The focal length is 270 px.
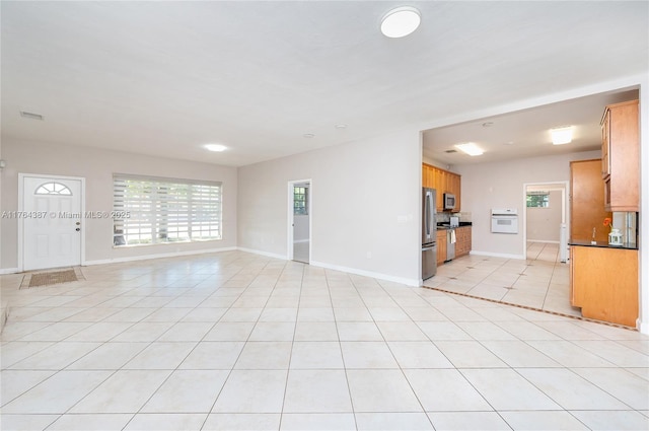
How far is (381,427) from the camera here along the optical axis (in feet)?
5.13

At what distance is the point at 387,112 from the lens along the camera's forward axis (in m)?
3.79

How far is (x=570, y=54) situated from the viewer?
2395 millimetres

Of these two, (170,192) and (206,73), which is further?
(170,192)

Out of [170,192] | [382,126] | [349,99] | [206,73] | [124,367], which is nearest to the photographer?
[124,367]

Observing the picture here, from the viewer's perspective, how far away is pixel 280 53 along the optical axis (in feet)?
7.79

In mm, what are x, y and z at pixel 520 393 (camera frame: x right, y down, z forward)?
(1361, 1238, 1854)

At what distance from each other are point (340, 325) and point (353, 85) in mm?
2663

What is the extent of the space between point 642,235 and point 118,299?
20.7 feet

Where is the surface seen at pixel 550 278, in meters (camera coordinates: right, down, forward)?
(4.26, 1.19, 5.05)

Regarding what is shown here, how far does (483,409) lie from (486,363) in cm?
59

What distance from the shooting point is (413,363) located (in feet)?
7.26

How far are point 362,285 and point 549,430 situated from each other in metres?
3.04

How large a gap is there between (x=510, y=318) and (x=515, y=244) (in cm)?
508

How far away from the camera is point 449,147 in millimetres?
5914

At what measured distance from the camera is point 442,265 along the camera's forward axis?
627cm

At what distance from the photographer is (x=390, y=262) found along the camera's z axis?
4.76 meters

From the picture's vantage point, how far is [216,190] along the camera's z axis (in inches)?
318

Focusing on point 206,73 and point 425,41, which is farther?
point 206,73

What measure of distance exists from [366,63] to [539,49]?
148 centimetres

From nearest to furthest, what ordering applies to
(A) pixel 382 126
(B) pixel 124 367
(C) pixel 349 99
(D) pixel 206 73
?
(B) pixel 124 367, (D) pixel 206 73, (C) pixel 349 99, (A) pixel 382 126

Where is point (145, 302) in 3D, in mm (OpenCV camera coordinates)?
(-2418, 1178, 3611)

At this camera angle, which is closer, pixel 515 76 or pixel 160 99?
pixel 515 76
